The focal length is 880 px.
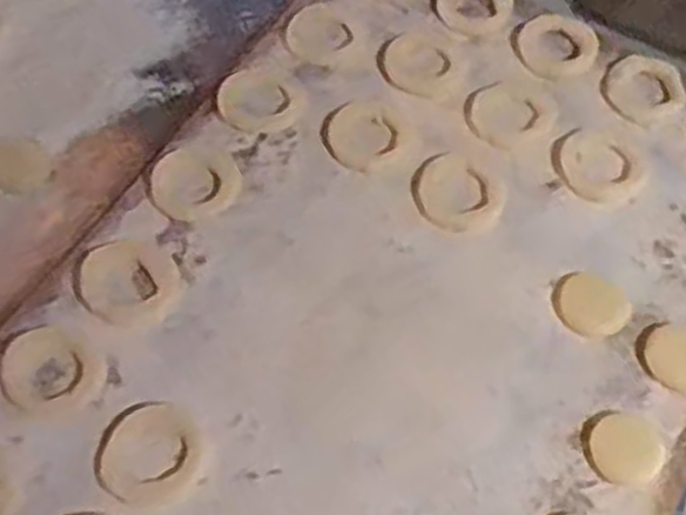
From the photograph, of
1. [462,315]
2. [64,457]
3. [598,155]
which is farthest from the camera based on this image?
[598,155]

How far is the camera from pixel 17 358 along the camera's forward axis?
562 millimetres

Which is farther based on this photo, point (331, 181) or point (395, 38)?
point (395, 38)

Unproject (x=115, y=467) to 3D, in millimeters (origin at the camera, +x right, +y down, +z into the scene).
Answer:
(-136, 126, 532)

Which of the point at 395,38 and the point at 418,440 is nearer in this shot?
the point at 418,440

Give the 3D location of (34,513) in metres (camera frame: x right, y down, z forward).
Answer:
(-0.179, 0.148, 0.516)

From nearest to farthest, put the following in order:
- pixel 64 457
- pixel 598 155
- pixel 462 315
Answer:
pixel 64 457 → pixel 462 315 → pixel 598 155

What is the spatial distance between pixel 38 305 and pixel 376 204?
240 mm

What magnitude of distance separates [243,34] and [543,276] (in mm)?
316

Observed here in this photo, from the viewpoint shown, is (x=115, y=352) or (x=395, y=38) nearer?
(x=115, y=352)

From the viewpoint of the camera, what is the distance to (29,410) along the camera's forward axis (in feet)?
1.79

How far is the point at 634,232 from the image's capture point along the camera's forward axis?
0.64m

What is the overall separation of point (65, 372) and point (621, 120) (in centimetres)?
44.8

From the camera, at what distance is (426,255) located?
2.020ft

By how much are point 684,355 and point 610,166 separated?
0.514 feet

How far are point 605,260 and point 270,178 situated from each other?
0.25 m

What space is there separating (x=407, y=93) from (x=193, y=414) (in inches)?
11.75

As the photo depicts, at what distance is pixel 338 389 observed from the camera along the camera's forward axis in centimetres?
56.6

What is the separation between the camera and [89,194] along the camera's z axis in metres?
0.65

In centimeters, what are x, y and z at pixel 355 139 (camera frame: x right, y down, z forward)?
(0.9, -8.7, 65.5)

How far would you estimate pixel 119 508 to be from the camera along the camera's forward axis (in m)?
0.52

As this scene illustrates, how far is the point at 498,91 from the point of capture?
690 mm

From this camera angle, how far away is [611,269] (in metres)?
0.62
